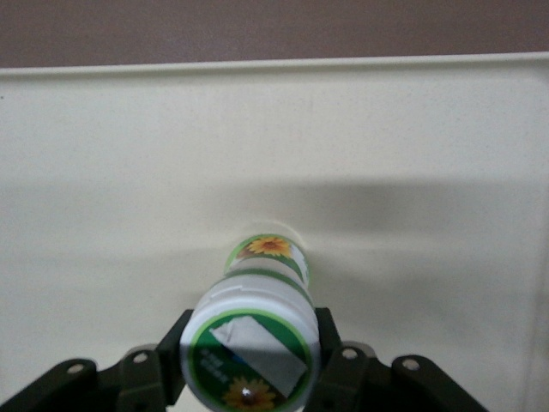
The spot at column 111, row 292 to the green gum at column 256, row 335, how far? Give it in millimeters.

139 millimetres

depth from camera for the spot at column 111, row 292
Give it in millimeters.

213 millimetres

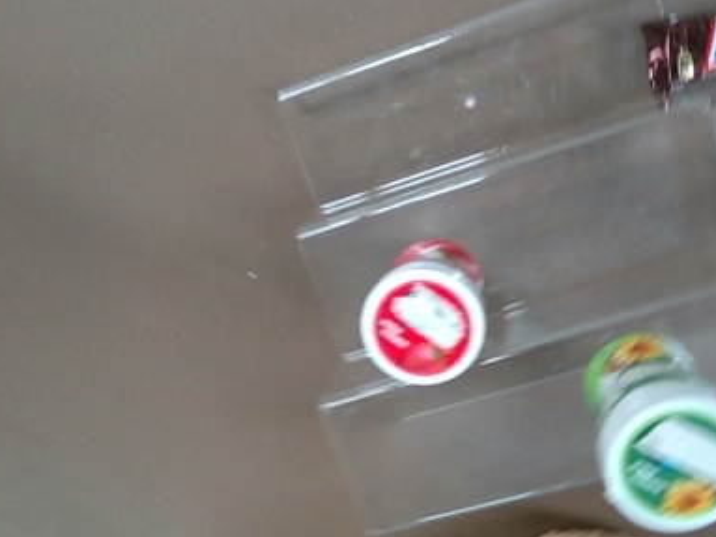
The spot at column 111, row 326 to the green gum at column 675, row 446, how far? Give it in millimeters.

413 millimetres

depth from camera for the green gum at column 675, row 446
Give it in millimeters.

251 millimetres

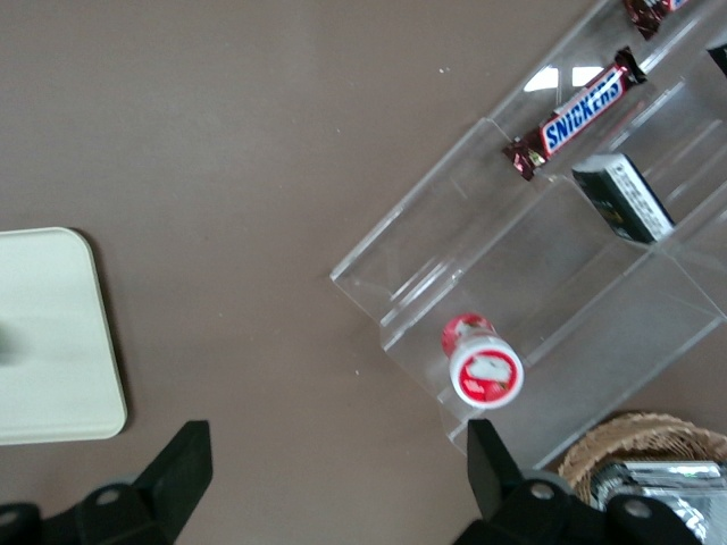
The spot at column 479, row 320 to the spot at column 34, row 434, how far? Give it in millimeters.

574 millimetres

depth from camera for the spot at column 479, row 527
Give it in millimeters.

78 millimetres

